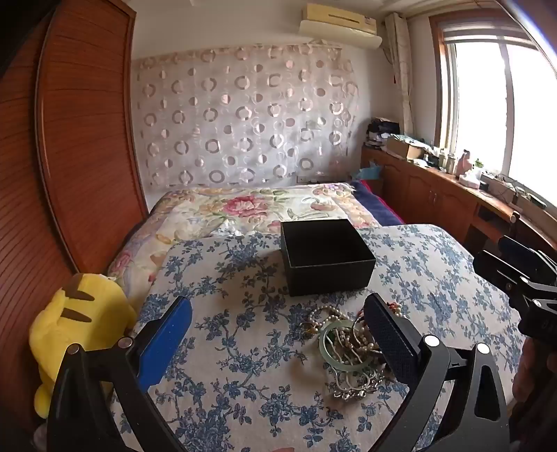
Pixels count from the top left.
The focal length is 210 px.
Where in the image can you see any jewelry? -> [348, 351]
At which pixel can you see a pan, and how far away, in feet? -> no pan in this image
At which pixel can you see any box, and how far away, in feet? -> [327, 257], 1.2 ft
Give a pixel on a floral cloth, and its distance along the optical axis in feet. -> [226, 365], 0.7 ft
